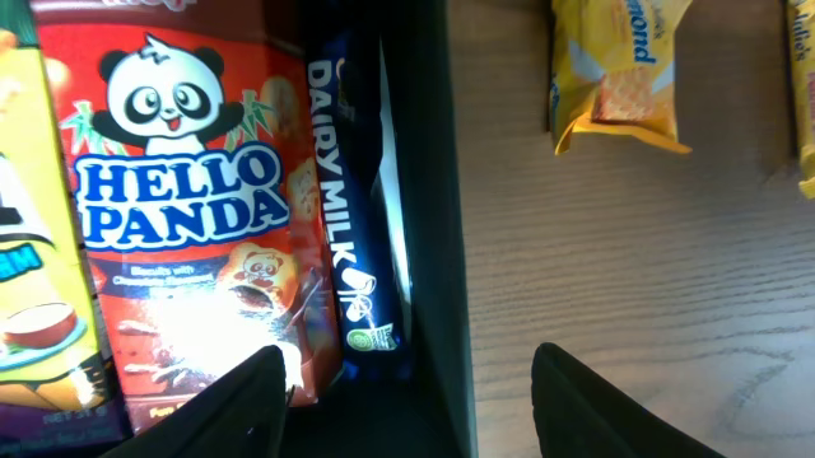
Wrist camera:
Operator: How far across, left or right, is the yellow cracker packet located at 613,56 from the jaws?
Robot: 81 mm to the right.
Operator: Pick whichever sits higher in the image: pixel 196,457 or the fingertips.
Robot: The fingertips.
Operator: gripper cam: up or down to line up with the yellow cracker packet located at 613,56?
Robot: Up.
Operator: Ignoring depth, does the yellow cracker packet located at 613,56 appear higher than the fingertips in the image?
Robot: Yes.
